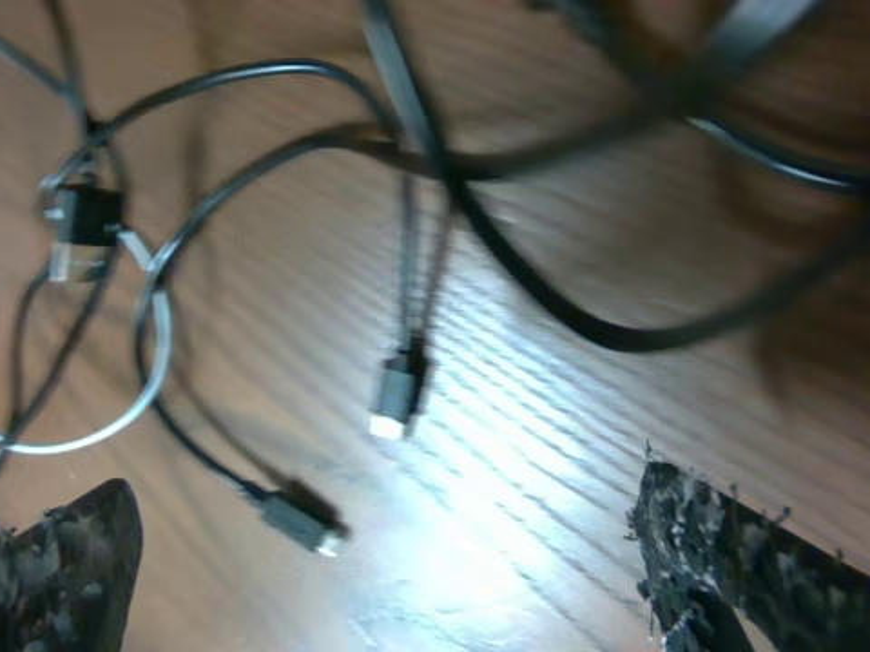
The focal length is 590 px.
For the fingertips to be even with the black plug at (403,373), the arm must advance 63 mm.
